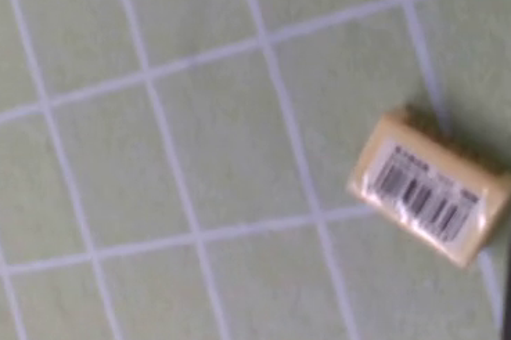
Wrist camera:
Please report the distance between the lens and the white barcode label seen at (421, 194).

about 7.5 inches

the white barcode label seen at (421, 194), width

about 0.5 inches

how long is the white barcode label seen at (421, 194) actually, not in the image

about 1.0 inches

